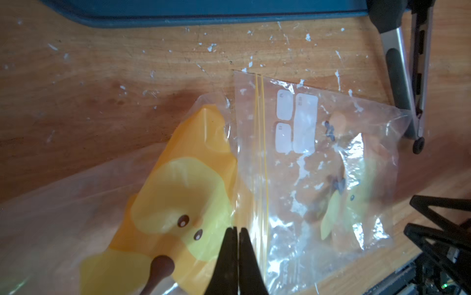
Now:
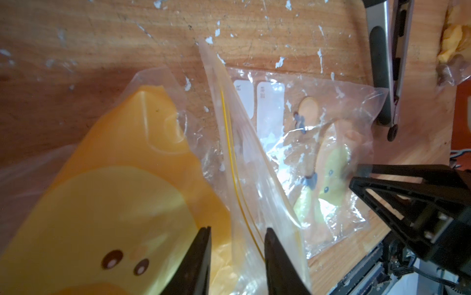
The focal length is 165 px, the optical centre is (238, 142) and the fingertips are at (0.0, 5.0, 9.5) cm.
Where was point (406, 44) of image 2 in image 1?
[426, 60]
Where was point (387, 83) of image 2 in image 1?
[406, 98]
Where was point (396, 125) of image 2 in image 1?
[422, 138]
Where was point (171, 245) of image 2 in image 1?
[215, 224]
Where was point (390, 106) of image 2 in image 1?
[413, 120]
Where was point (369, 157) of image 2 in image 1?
[394, 172]
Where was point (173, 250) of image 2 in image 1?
[216, 228]
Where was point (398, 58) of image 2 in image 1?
[419, 73]
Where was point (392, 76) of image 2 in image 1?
[412, 91]
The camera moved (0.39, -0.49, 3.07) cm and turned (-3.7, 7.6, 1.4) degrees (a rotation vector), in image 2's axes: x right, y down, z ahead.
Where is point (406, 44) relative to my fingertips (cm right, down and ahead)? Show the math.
In image 1: (426, 60)
Lens distortion: small
With the camera's turn undone = (426, 60) rotated by (3.7, -7.6, -1.4) degrees = (385, 54)
Parallax in x = 385 - 406 = -21 px
Pixels from centre = 385 - 238 = 147 px
Depth = (focal length * move right - pixels from centre * move ahead) / parallax = (165 * 0.39 - 147 * 3.07) / (-21) = (64.35 - 451.29) / (-21) = -386.94 / (-21) = 18.4 cm
Right of the camera ~ 18.8 cm
Down from the camera ~ -10.3 cm
Offset = (right, down, depth) - fingertips = (18.8, -10.3, 18.4) - (0.0, 5.0, 9.5) = (18.8, -15.3, 8.9) cm
Between the fingers? no
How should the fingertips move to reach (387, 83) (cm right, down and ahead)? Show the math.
In image 1: (406, 98)
Lens distortion: small
With the camera's turn undone = (406, 98) rotated by (3.7, -7.6, -1.4) degrees = (368, 89)
Parallax in x = 368 - 387 = -19 px
Pixels from centre = 368 - 238 = 130 px
Depth = (focal length * move right - pixels from centre * move ahead) / parallax = (165 * 0.39 - 130 * 3.07) / (-19) = (64.35 - 399.1) / (-19) = -334.75 / (-19) = 17.6 cm
Right of the camera ~ 15.9 cm
Down from the camera ~ -5.9 cm
Offset = (right, down, depth) - fingertips = (15.9, -5.9, 17.6) - (0.0, 5.0, 9.5) = (15.9, -10.9, 8.1) cm
Between the fingers? no
